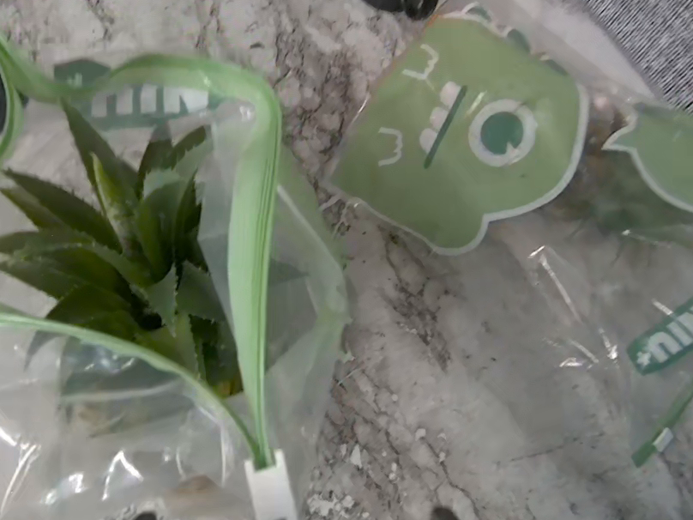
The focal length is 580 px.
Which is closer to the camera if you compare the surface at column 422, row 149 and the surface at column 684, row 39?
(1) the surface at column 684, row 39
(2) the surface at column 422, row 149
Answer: 2
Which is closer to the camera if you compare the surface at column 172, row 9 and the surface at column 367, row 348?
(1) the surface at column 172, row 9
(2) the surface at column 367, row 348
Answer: 2
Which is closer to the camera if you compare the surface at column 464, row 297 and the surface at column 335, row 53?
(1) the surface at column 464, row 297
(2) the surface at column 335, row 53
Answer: 1
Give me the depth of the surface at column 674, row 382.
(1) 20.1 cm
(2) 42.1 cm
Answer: 2
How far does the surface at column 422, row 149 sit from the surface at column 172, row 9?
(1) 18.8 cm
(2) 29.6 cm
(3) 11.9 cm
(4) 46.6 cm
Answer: 2
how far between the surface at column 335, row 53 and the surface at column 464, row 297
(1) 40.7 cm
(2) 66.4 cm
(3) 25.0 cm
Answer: 3
